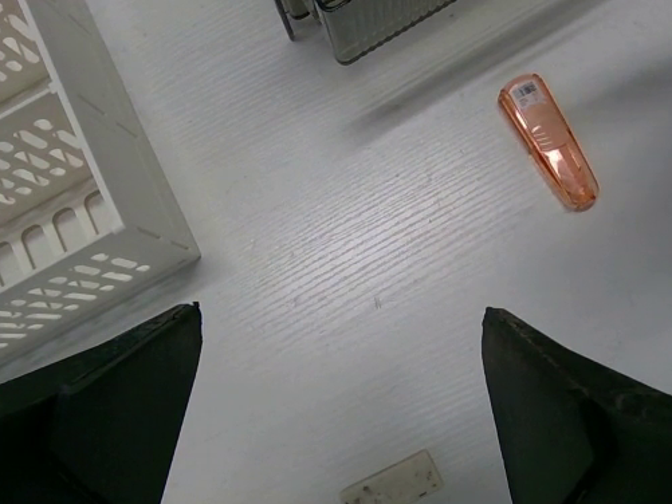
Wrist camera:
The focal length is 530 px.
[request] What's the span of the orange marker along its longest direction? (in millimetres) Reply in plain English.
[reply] Along its longest axis, the orange marker measures 88 mm.
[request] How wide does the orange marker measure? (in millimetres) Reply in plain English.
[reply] Width-wise, the orange marker comes in at 27 mm.
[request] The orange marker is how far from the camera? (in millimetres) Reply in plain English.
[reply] The photo places the orange marker at a depth of 304 mm.
